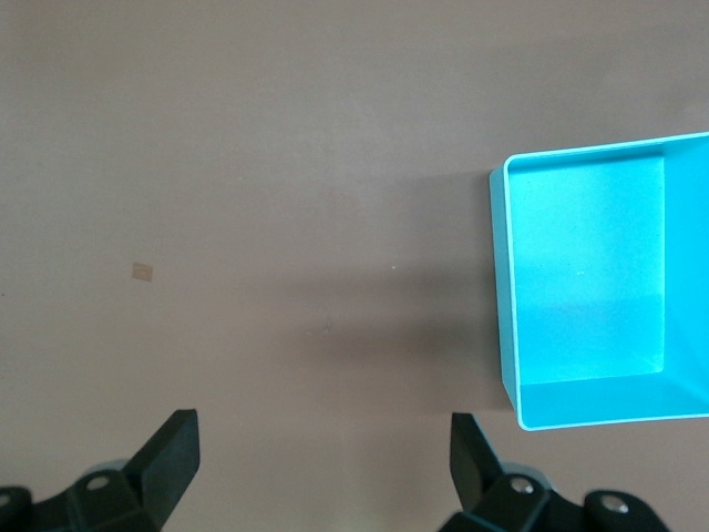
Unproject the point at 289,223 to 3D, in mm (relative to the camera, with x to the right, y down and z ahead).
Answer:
(-91, -60, 579)

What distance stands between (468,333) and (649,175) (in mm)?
309

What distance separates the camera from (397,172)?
562mm

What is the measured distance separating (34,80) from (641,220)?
82.3cm

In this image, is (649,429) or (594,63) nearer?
(594,63)

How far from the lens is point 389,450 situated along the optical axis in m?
0.625

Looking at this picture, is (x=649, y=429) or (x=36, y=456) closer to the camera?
(x=649, y=429)

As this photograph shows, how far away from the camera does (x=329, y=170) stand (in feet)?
1.855

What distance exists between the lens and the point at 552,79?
1.753 ft

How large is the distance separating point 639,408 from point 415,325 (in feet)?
0.939

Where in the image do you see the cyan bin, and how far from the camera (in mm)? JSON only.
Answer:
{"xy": [505, 288], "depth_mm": 515}

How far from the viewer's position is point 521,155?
45.1 centimetres

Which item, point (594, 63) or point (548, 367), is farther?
point (548, 367)

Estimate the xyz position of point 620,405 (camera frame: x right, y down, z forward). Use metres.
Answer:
(0.325, 0.169, 0.524)

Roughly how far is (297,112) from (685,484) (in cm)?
75.3

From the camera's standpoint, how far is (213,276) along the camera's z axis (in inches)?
23.46

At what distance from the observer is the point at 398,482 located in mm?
632

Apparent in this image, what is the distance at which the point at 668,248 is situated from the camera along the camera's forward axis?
1.822ft
